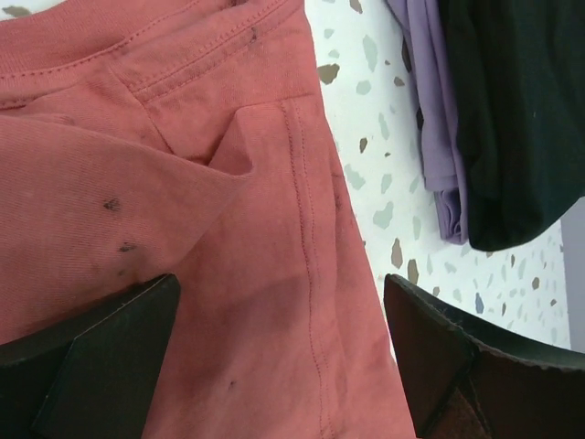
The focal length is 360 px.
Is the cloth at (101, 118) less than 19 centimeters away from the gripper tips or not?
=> Yes
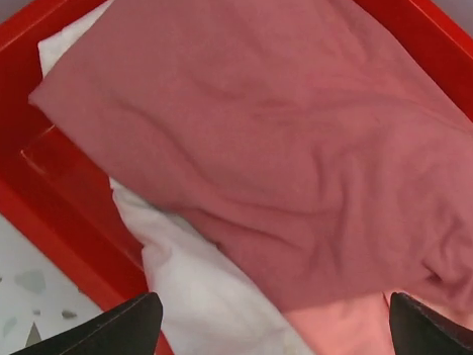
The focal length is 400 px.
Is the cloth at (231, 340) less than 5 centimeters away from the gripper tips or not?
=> No
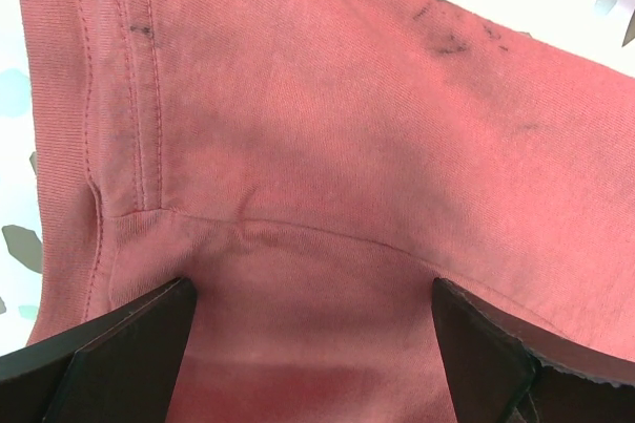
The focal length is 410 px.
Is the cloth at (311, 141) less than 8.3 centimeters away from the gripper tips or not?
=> Yes
